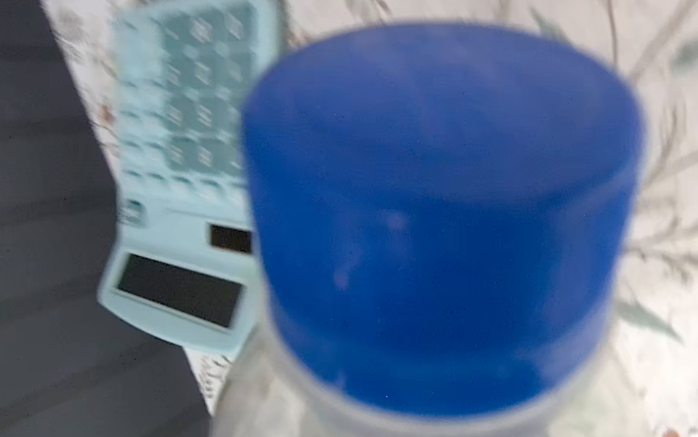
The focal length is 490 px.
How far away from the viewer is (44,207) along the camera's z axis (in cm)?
37.8

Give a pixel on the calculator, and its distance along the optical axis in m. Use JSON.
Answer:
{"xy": [184, 146], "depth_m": 0.240}

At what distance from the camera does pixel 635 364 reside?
14.5cm

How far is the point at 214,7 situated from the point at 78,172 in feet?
0.78

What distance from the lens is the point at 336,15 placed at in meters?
0.19

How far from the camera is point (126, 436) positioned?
36.3 centimetres

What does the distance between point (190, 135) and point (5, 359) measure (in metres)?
0.20

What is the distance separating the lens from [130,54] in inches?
10.26

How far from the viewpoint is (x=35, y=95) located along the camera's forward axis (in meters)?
0.40

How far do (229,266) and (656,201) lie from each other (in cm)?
17.2

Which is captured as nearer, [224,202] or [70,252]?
[224,202]

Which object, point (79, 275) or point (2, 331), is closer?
point (2, 331)

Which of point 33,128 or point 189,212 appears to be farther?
point 33,128

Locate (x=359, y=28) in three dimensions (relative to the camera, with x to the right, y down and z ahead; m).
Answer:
(0.005, -0.066, 0.184)

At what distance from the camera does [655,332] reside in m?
0.14

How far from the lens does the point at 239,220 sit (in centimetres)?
22.2

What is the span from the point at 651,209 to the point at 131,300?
23.9 cm

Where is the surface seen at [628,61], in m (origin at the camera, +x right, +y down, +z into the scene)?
(0.080, -0.042, 0.129)

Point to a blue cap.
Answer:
[441, 215]
